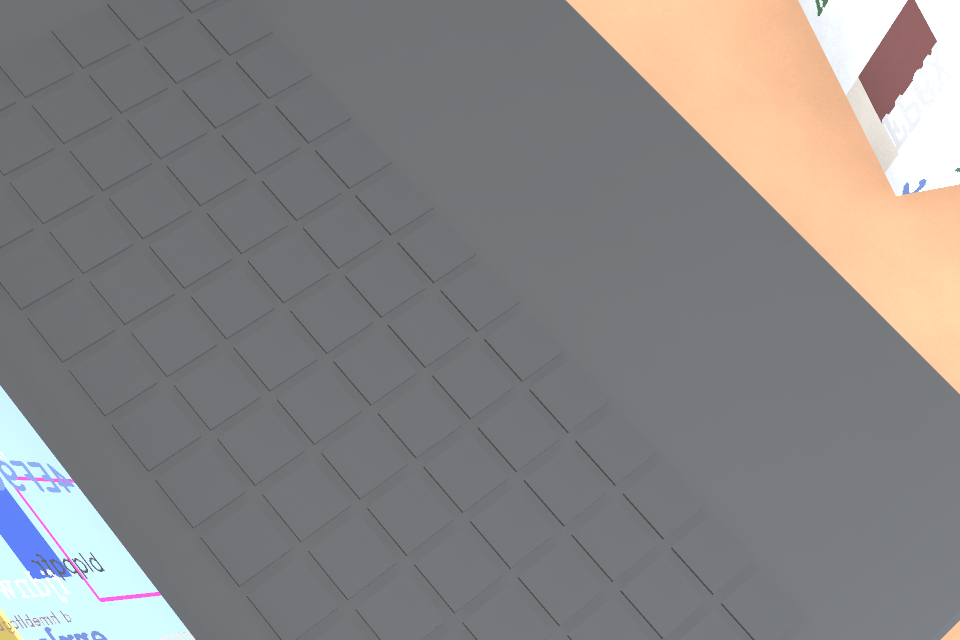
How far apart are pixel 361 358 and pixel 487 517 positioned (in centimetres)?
5.5

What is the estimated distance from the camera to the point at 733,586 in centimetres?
38.4

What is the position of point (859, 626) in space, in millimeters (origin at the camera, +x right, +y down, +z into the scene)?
(100, 80, 385)

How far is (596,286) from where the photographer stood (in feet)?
1.38

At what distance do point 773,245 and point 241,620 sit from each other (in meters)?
0.19

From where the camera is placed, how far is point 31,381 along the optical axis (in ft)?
1.24

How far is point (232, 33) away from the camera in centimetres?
43.9

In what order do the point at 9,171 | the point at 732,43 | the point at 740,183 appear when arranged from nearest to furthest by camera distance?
the point at 9,171
the point at 740,183
the point at 732,43

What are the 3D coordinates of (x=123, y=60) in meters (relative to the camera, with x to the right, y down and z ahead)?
(-0.104, -0.076, 0.428)

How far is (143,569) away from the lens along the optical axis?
0.35 meters

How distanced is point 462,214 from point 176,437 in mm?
106

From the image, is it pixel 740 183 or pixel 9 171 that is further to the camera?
pixel 740 183

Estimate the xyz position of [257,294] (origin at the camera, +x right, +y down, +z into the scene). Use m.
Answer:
(-0.060, -0.007, 0.399)

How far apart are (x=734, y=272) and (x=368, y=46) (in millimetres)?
130

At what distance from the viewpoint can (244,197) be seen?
1.355 ft

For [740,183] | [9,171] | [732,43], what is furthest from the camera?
[732,43]

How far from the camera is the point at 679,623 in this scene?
0.38m

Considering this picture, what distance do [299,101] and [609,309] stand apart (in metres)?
0.11

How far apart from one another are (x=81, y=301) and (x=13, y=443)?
0.06m

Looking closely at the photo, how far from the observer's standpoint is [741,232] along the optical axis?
1.439ft

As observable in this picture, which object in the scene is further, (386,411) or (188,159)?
(188,159)

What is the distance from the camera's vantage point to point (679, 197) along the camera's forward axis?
441 mm
